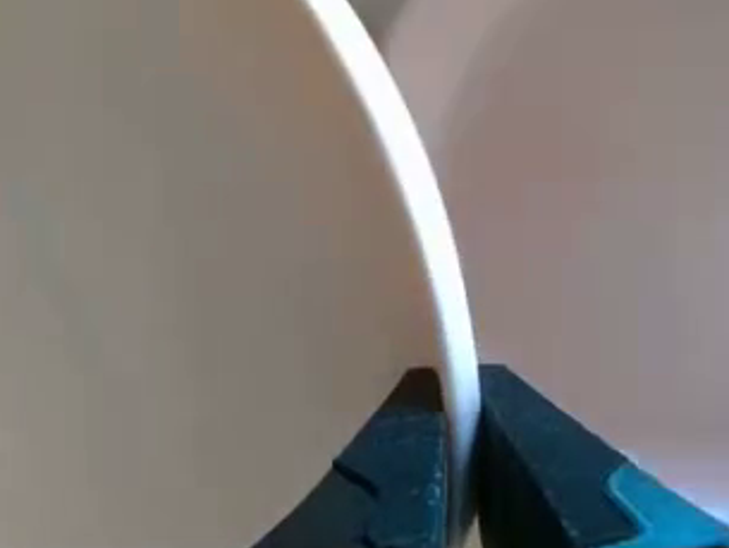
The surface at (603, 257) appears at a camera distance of 8.6 inches.
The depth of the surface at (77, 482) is 6.2 inches.
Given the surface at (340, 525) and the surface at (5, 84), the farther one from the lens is the surface at (5, 84).
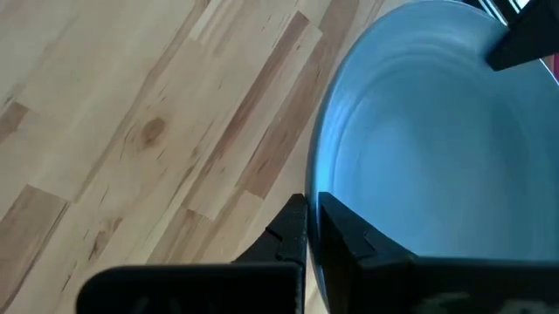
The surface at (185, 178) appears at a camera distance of 12.7 inches.
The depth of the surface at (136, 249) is 12.1 inches.
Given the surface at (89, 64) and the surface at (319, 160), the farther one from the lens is the surface at (89, 64).
